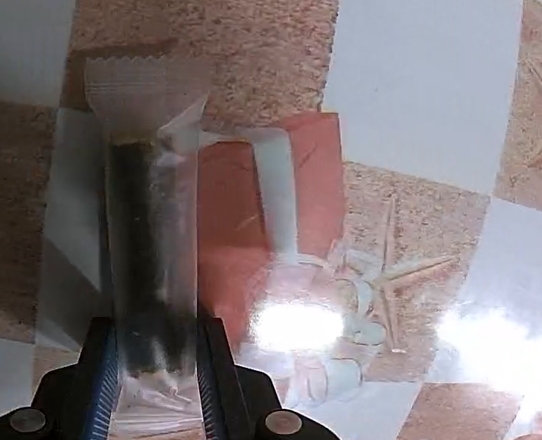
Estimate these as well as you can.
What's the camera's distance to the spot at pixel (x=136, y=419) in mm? ~126 millimeters
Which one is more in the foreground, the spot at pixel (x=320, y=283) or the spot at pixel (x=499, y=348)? The spot at pixel (x=320, y=283)
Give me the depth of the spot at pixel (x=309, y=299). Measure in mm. ~127 millimeters
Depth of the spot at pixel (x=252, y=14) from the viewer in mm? ~102 millimeters
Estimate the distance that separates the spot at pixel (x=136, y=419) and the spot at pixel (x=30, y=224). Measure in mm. ~66 millimeters
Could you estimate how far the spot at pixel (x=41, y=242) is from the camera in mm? ~105 millimeters
